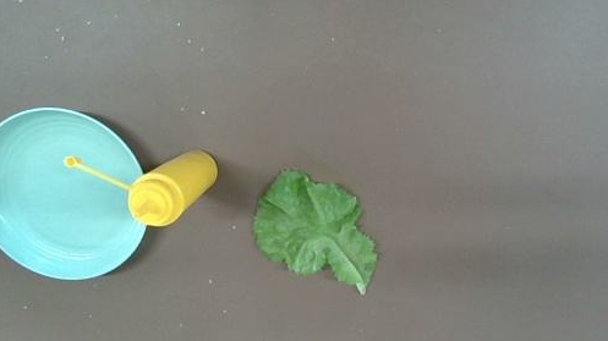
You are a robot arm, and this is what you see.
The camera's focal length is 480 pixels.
Trading the positions of the green lettuce leaf at column 306, row 230 and the yellow squeeze bottle at column 162, row 193, which of them, the green lettuce leaf at column 306, row 230 or the yellow squeeze bottle at column 162, row 193, moves to the right? -> the yellow squeeze bottle
In which direction, leftward or rightward from the camera, would a sideways sweep of the yellow squeeze bottle at column 162, row 193 bring it into contact with the green lettuce leaf at column 306, row 230? -> rightward
To blur out the mint-green plate at column 64, row 223 for privacy, which half of the image can stay sharp, right or left? -> right
